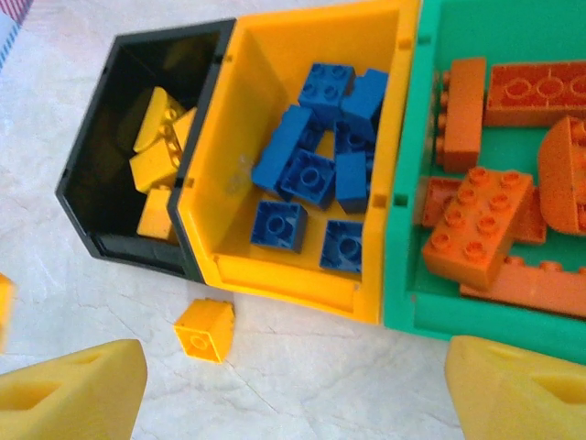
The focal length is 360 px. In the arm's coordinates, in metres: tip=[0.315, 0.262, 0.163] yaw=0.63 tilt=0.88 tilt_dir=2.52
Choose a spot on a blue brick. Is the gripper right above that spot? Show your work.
Blue brick: at (279, 222)
Spot straight below the gripper: (380, 355)
Gap right in the picture ≈ -0.058 m
Gap up in the picture ≈ 0.088 m
Picture right, in the arm's axes = (cos(yaw), sin(yaw)) = (cos(0.63), sin(0.63)) = (0.808, 0.589)
Picture up, in the arm's axes = (-sin(yaw), cos(yaw)) = (-0.589, 0.808)
Move = gap right × picture right + gap up × picture up = -0.058 × (0.808, 0.589) + 0.088 × (-0.589, 0.808) = (-0.099, 0.037) m
Target = tip + move = (0.315, 0.262) + (-0.099, 0.037) = (0.216, 0.299) m
Distance to move = √((-0.099)² + 0.037²) = 0.106 m
Lined up (within 0.02 m)? 0.106 ≥ 0.02, so no
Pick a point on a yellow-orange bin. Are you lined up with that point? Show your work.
Yellow-orange bin: at (273, 48)
Spot straight below the gripper: (380, 355)
Gap right in the picture ≈ -0.045 m
Gap up in the picture ≈ 0.202 m
Picture right, in the arm's axes = (cos(yaw), sin(yaw)) = (cos(0.63), sin(0.63)) = (0.808, 0.589)
Picture up, in the arm's axes = (-sin(yaw), cos(yaw)) = (-0.589, 0.808)
Move = gap right × picture right + gap up × picture up = -0.045 × (0.808, 0.589) + 0.202 × (-0.589, 0.808) = (-0.155, 0.137) m
Target = tip + move = (0.315, 0.262) + (-0.155, 0.137) = (0.160, 0.399) m
Distance to move = √((-0.155)² + 0.137²) = 0.207 m
Lined up (within 0.02 m)? 0.207 ≥ 0.02, so no
